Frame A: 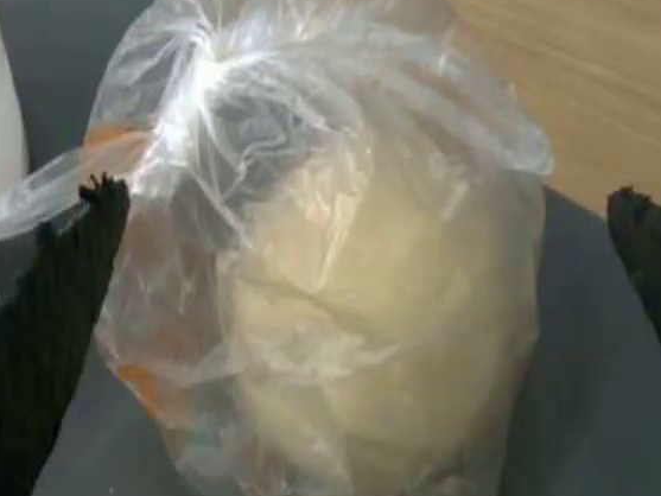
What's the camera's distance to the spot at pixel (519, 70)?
23.7 cm.

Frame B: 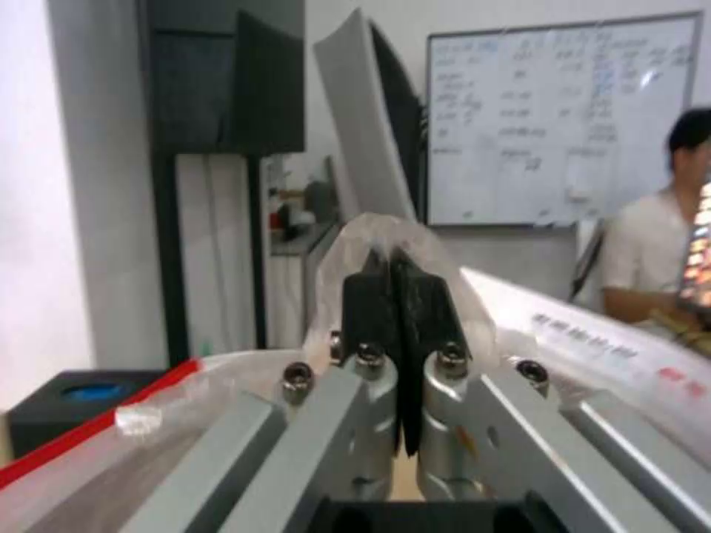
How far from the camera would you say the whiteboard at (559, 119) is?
231.3 cm.

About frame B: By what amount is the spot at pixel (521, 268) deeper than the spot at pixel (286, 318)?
82.4 cm.

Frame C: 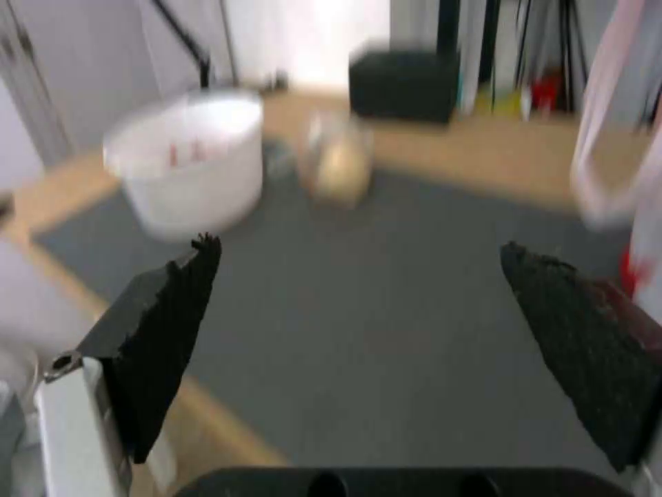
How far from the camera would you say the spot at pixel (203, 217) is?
46.7 cm.

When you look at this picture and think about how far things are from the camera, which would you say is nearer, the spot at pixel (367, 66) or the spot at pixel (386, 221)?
The spot at pixel (386, 221).

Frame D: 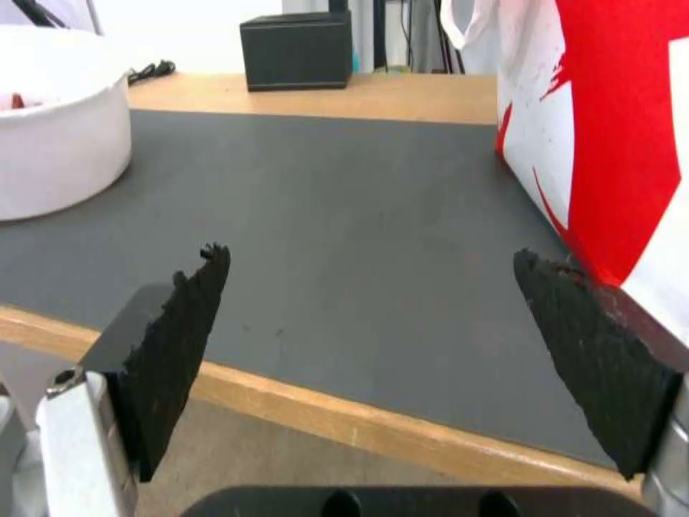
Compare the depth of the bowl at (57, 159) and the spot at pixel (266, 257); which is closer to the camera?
The spot at pixel (266, 257).

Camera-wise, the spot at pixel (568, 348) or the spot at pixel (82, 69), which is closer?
The spot at pixel (568, 348).

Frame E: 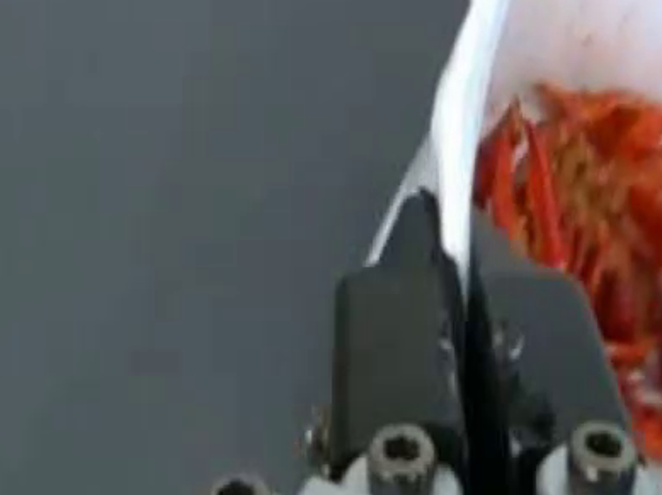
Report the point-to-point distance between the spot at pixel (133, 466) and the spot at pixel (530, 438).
13.2 cm.

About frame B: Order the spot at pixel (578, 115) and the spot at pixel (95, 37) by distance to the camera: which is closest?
The spot at pixel (95, 37).

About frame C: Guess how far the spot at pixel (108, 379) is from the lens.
7.4 cm.

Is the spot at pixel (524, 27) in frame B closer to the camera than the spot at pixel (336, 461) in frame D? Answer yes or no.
No.

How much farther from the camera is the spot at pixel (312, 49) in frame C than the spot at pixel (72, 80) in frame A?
60.4 cm.

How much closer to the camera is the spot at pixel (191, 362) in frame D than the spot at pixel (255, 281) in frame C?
30.9 cm.

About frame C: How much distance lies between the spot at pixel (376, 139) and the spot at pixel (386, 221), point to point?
23.0 cm.

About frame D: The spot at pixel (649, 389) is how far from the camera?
7.8 cm.

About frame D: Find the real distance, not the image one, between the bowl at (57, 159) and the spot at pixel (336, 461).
97.7 cm.

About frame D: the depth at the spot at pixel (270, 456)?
114.2 cm.

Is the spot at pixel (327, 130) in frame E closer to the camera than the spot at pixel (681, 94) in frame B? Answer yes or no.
Yes.

